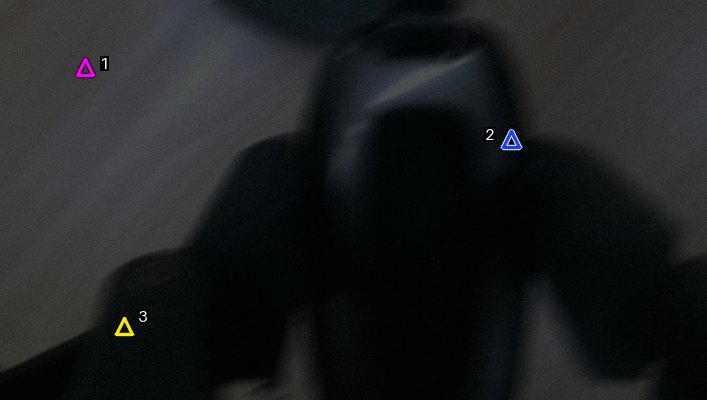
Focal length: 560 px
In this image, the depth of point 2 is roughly 0.103m.
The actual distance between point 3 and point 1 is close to 0.248m.
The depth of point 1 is 0.277m.
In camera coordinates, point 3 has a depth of 0.067m.
